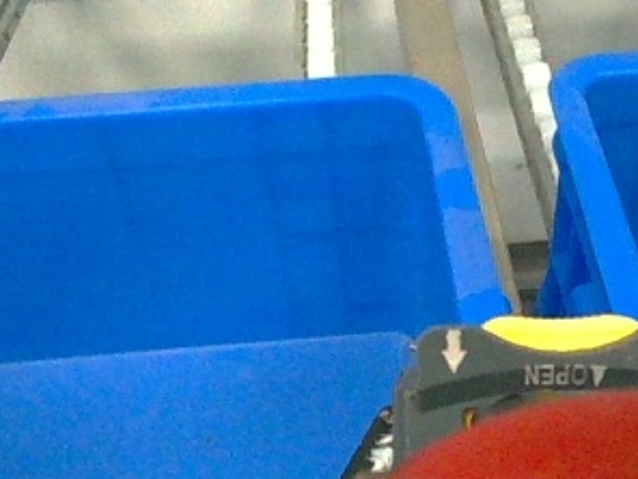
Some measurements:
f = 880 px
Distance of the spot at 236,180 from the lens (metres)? 0.392 m
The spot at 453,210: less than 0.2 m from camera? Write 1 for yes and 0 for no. 0
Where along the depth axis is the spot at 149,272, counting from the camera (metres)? 0.432 m
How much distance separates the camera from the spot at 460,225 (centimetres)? 30.7 cm
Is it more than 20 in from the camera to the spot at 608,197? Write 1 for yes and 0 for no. 0
